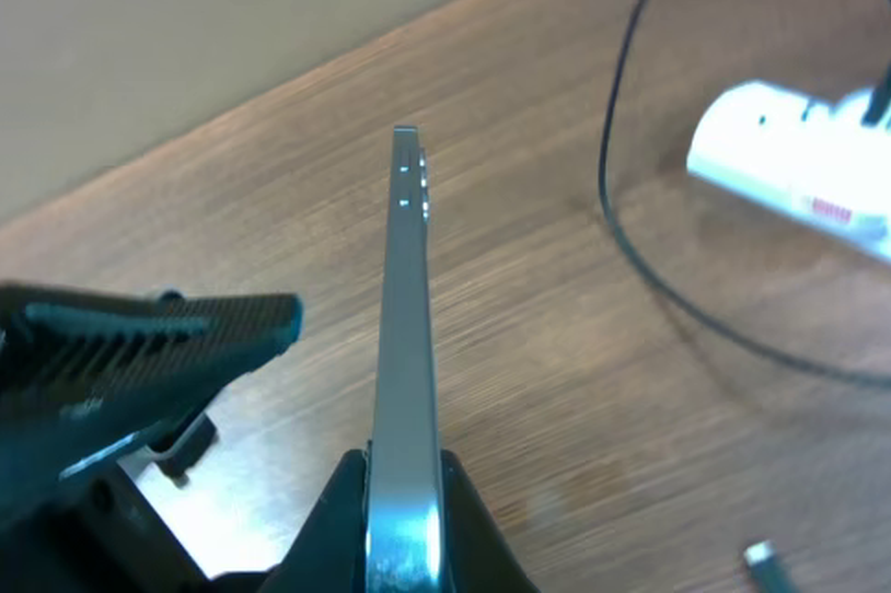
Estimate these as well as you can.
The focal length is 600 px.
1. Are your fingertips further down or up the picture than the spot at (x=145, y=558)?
up
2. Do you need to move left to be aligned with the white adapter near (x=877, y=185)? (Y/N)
N
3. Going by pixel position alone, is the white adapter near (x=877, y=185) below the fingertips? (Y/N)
N
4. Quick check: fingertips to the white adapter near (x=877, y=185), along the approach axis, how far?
201 mm
